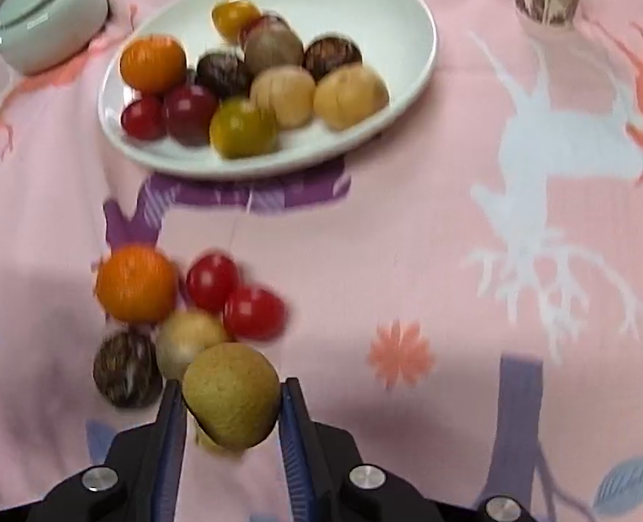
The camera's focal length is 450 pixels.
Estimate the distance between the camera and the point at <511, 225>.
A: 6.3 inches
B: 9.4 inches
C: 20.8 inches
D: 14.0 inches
B: 9.4 inches

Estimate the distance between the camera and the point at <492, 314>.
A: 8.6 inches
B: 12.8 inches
A: 8.6 inches

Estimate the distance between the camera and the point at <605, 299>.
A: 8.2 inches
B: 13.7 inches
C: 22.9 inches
A: 8.2 inches

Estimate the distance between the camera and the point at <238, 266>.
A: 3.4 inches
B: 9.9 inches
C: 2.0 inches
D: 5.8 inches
B: 9.9 inches

